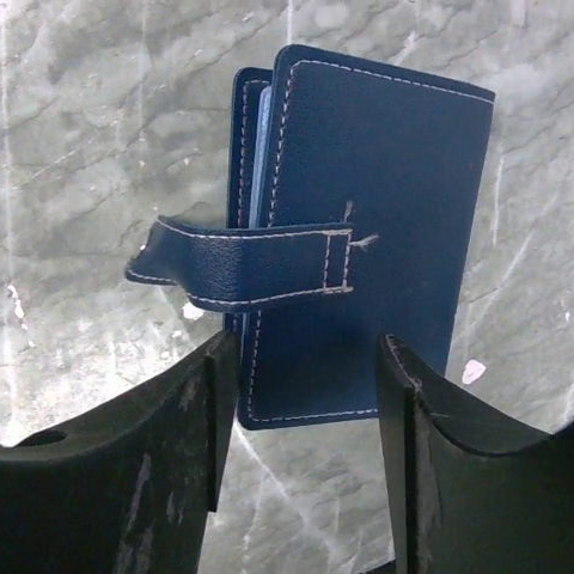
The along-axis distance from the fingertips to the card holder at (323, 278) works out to 0.010m.
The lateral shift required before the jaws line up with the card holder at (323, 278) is 0.005m to the right.
